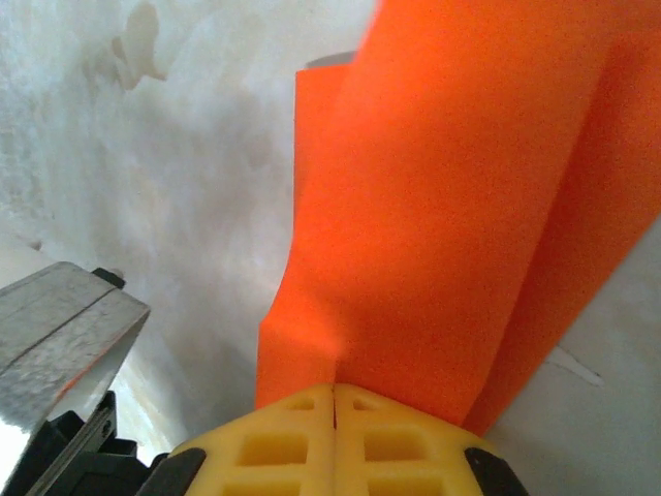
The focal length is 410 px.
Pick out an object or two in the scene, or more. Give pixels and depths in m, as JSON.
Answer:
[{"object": "paper", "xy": [444, 207], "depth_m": 0.070}]

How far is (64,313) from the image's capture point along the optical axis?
0.078 metres

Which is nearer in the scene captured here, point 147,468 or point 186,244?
point 147,468

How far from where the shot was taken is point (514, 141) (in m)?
0.063

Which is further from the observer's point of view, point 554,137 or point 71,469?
point 71,469

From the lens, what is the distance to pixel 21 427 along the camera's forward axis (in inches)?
2.51

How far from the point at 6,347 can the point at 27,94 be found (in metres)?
0.258

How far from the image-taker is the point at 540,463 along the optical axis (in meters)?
0.072

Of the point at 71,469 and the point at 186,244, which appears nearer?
the point at 71,469

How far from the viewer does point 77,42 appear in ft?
0.604

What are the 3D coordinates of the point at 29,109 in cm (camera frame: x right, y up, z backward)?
(-19.0, 9.0, -25.3)

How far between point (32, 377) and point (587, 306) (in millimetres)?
89

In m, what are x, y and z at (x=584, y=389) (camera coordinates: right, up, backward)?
(0.041, -0.022, -0.066)

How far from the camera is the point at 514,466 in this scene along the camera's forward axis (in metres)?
0.076

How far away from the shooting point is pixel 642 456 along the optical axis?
62 millimetres

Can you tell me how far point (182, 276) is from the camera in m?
0.151

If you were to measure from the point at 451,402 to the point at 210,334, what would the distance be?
9.4 cm
